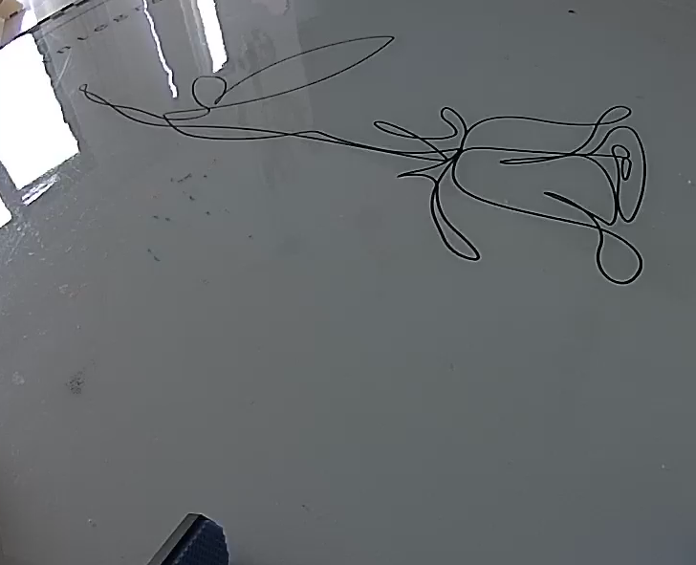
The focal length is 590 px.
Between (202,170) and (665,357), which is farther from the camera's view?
(202,170)

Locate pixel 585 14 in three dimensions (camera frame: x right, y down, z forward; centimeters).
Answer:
(11.4, -14.3, 26.4)

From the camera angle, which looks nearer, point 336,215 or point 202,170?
point 336,215

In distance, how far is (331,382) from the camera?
0.135 meters

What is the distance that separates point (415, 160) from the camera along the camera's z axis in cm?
18.9

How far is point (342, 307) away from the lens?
0.150m

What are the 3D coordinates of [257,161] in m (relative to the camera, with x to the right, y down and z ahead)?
(-0.033, -0.043, 0.204)

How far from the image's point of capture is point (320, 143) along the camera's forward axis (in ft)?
0.671

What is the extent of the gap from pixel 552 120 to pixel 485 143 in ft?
0.095

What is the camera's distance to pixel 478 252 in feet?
0.511

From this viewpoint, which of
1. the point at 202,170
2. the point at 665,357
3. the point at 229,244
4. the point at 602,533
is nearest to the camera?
the point at 602,533

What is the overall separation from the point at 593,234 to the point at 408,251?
5.2 centimetres

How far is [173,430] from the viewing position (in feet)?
0.437

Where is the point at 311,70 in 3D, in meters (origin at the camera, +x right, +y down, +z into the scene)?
(-0.019, -0.093, 0.248)

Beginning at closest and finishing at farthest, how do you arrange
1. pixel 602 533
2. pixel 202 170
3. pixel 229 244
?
1. pixel 602 533
2. pixel 229 244
3. pixel 202 170

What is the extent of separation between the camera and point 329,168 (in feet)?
0.632

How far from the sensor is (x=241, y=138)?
0.712 ft

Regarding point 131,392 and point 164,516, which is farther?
point 131,392

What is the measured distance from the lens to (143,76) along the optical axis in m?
0.283

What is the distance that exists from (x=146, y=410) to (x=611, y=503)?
0.360 ft

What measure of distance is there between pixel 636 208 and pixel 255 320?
0.114 m

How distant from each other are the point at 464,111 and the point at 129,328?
136 millimetres

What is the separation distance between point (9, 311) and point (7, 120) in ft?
0.577
